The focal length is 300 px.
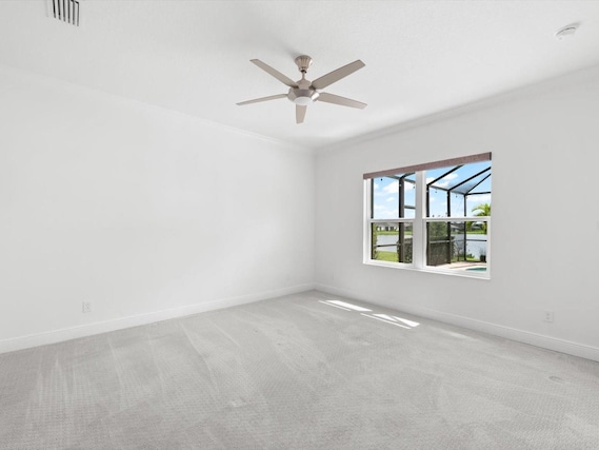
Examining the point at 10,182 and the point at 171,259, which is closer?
the point at 10,182

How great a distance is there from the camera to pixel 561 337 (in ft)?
9.46

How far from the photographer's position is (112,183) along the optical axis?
3379mm

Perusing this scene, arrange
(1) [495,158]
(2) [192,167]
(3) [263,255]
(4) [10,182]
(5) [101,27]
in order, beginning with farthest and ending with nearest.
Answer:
(3) [263,255] → (2) [192,167] → (1) [495,158] → (4) [10,182] → (5) [101,27]

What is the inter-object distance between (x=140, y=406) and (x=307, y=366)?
1273 mm

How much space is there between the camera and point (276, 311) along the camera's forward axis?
13.7 ft

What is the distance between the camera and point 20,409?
1.97 meters

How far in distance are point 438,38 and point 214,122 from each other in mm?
2937

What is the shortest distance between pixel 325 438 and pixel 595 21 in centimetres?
325

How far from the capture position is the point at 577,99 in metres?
2.80

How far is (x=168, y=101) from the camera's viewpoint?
348 centimetres

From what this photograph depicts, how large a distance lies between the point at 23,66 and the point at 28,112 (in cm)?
40

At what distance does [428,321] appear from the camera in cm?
374

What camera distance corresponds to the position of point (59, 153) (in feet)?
10.0

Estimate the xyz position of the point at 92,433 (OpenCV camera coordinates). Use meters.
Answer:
(-1.21, 1.22, 1.75)

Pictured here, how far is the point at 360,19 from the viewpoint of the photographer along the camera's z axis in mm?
2065

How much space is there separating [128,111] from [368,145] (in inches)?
130

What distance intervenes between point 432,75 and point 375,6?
3.73 feet

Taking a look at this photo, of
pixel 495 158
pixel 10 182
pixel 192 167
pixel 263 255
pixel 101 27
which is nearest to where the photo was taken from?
pixel 101 27

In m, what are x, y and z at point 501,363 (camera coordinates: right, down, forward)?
(1.78, 1.21, 2.63)

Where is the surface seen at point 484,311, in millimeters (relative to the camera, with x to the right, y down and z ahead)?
(2101, 979, 3394)

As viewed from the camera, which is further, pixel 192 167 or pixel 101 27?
pixel 192 167

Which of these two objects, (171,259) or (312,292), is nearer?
(171,259)
